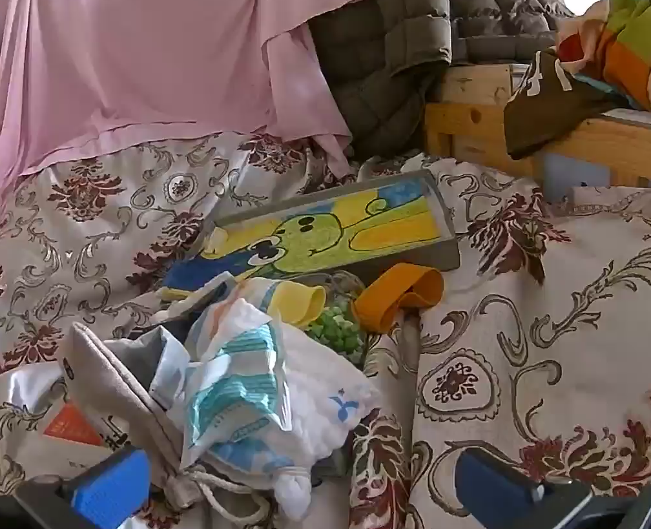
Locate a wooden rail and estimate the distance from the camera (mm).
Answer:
(620, 139), 466 mm

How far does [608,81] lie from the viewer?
19.22 inches

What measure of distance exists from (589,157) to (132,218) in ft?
2.32

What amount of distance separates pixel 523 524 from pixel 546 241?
0.37 meters

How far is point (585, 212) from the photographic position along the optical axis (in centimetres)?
47.9

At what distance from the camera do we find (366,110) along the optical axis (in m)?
0.93

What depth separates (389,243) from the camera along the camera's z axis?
0.61 meters

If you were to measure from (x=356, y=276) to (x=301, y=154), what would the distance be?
0.49 metres

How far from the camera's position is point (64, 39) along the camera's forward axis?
1022 mm

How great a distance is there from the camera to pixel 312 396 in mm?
312

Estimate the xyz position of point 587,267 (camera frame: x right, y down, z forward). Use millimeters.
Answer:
(211, -4, 346)

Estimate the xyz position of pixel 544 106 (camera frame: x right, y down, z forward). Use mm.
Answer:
(285, -215, 560)

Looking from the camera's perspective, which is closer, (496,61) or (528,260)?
(528,260)

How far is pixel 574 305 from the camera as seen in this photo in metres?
0.34

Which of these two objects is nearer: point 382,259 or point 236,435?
point 236,435

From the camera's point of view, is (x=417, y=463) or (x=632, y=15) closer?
(x=417, y=463)

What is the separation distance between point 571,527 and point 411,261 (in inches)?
17.54

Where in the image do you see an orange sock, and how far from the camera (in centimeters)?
[400, 291], 44.5 centimeters

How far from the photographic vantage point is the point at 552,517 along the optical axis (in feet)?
0.22

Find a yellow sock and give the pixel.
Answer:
(297, 301)
